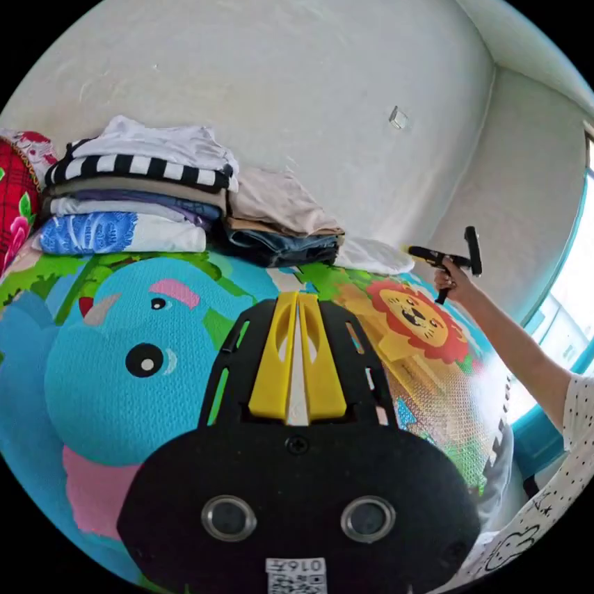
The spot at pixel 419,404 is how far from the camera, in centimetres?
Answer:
Close to 28.0 cm.
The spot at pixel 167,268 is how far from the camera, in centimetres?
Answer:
Close to 34.6 cm.
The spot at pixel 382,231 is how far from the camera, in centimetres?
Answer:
Close to 124.2 cm.
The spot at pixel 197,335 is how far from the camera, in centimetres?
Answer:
Close to 26.2 cm.
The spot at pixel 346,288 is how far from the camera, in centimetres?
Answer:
Close to 54.6 cm.
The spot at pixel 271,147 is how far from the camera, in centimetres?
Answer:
Close to 62.7 cm.
